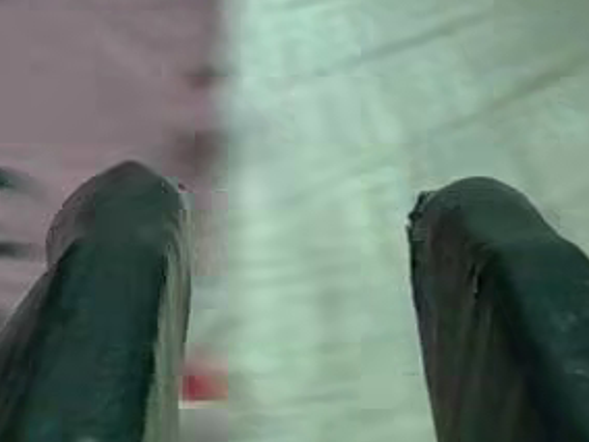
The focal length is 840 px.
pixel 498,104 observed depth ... 61cm.
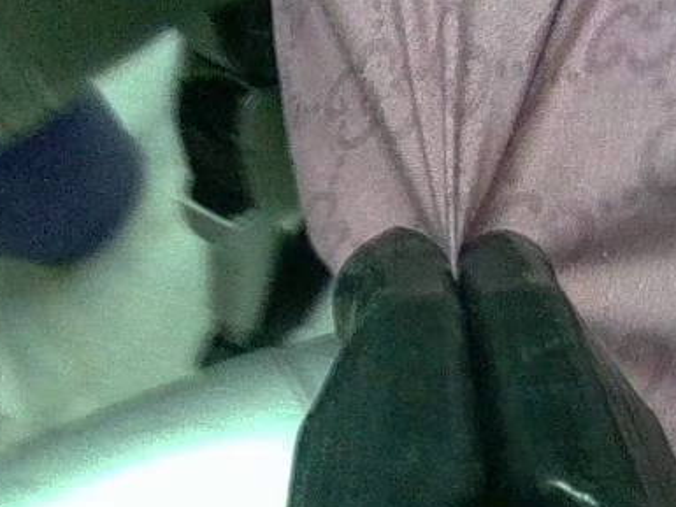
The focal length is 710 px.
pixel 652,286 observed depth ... 10cm.
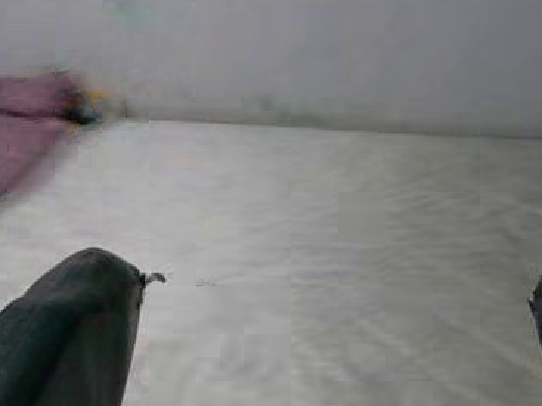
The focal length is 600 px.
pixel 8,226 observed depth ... 98cm.
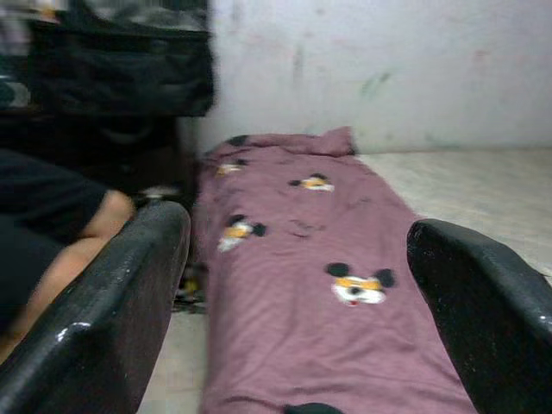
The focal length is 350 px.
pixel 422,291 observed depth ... 10cm.
